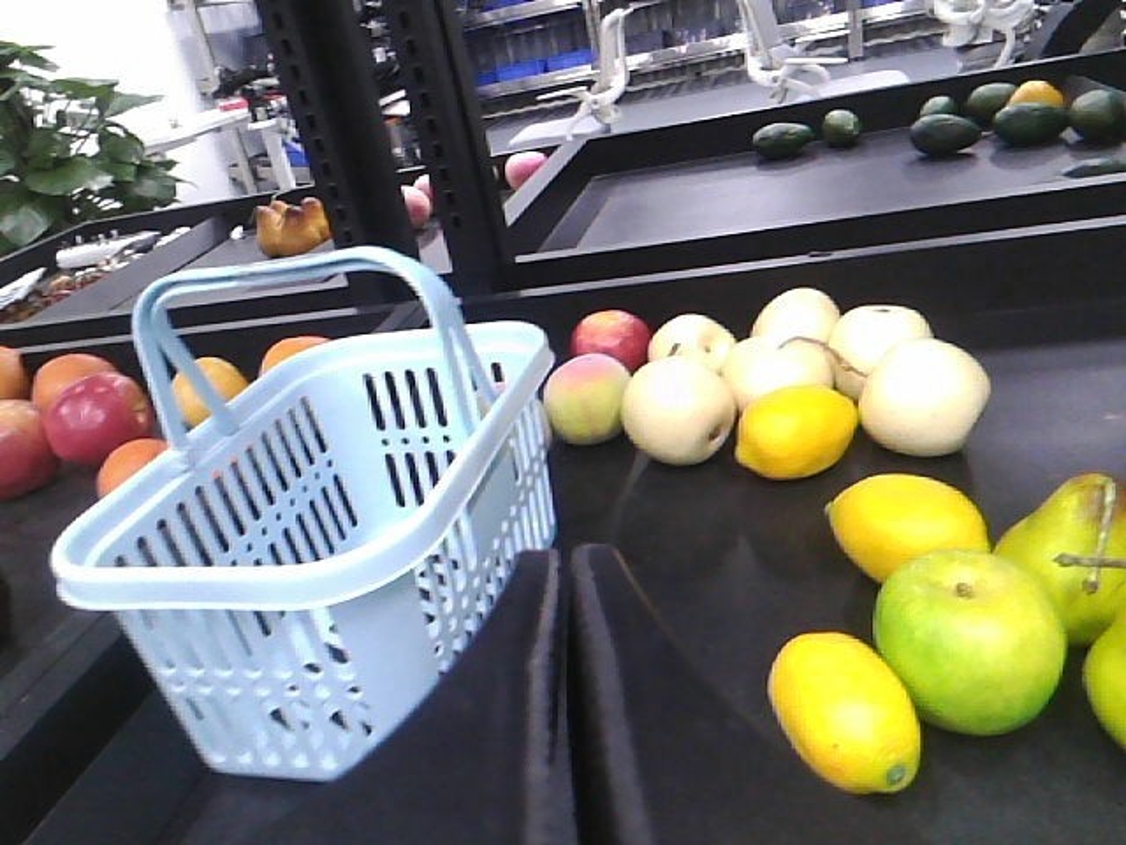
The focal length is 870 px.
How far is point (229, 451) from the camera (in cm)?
53.7
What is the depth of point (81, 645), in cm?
50.1
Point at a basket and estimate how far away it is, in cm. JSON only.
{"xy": [333, 581], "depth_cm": 35.5}
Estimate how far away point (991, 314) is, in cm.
79.6
